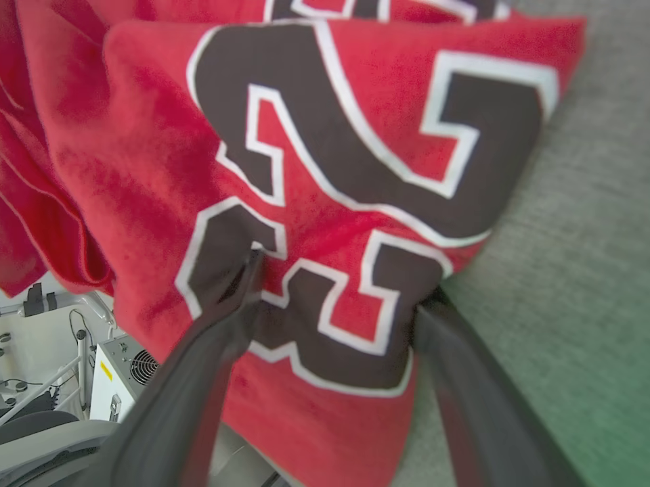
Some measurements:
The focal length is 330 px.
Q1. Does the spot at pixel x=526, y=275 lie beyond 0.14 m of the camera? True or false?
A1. False

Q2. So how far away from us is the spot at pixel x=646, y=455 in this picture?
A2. Roughly 0.060 m

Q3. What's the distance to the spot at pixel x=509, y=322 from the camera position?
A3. Roughly 0.073 m

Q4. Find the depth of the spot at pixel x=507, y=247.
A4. Roughly 0.067 m

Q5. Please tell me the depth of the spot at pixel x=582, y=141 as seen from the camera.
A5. Roughly 0.055 m

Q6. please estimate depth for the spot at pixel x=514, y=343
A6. Roughly 0.074 m

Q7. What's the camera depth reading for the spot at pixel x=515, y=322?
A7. Roughly 0.072 m

